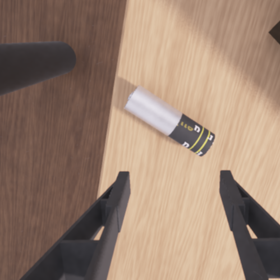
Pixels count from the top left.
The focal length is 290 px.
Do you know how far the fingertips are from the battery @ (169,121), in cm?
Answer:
Approximately 5.6 centimeters.
